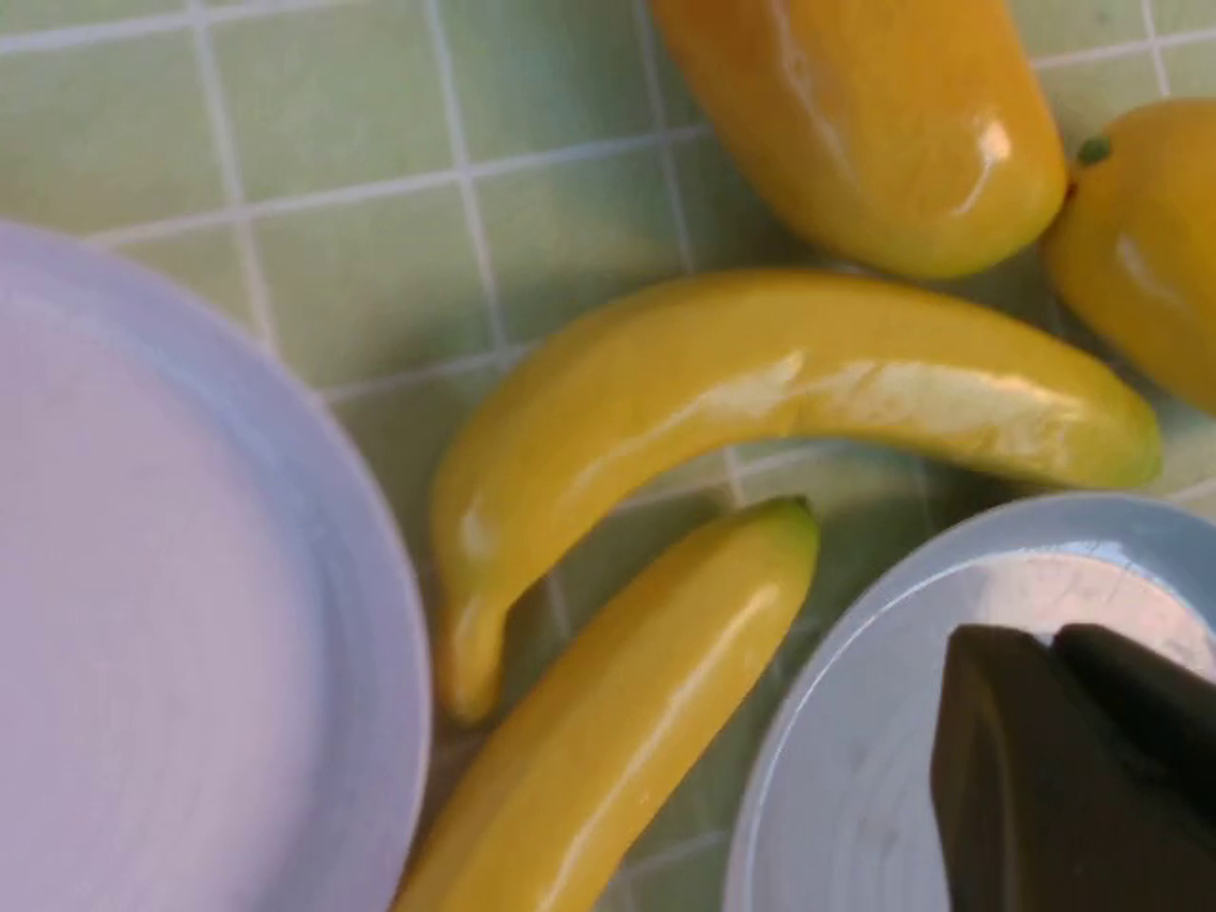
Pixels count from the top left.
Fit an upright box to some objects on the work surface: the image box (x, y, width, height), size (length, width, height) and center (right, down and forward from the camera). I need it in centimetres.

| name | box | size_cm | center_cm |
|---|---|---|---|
| yellow banana | [431, 272, 730, 448] | [17.0, 7.1, 3.7] | [3.9, -0.5, 25.2] |

